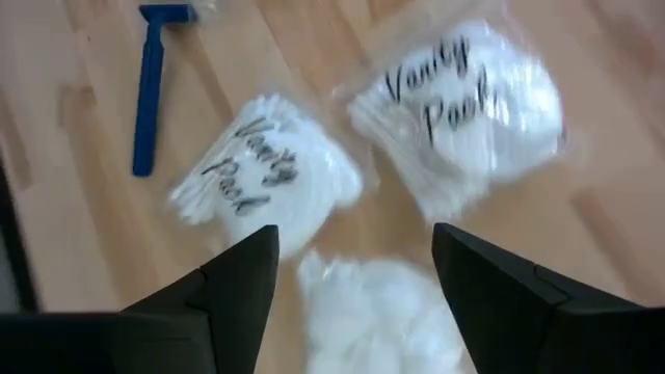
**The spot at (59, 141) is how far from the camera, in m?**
0.245 m.

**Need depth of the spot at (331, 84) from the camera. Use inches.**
7.6 in.

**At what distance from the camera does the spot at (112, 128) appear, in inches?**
9.2 in.

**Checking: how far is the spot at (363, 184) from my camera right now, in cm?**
18.2 cm.

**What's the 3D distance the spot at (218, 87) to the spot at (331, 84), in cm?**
7.4 cm.

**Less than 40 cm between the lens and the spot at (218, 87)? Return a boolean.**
True

